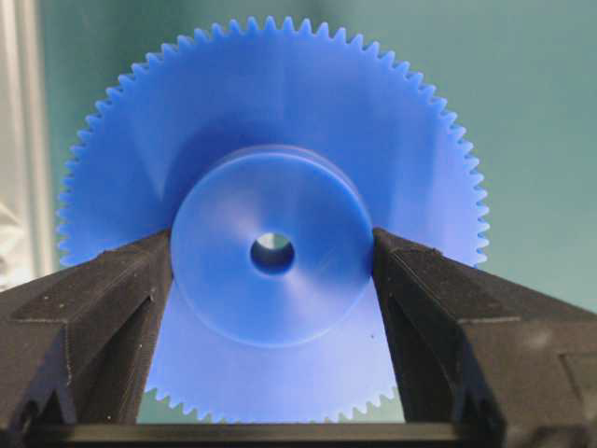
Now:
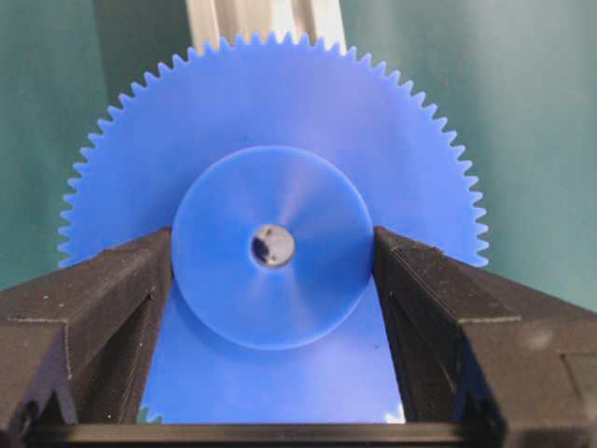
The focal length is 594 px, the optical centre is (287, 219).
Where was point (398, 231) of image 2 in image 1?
moved
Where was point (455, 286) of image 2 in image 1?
on the gripper
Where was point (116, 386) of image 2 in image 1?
on the gripper
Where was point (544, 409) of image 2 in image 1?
on the gripper
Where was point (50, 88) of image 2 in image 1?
out of view
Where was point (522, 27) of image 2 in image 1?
out of view
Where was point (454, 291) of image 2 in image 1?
on the gripper
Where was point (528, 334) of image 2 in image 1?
on the gripper
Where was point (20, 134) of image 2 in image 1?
out of view
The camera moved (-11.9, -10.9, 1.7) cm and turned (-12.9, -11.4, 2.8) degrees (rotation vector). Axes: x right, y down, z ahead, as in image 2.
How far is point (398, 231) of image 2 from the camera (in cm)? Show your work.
Same point in image 1: it moved, so can't triangulate
Depth ≈ 15.8 cm
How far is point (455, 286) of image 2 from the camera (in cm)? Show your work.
Same point in image 1: it moves with the camera, so can't triangulate
Depth ≈ 11.4 cm
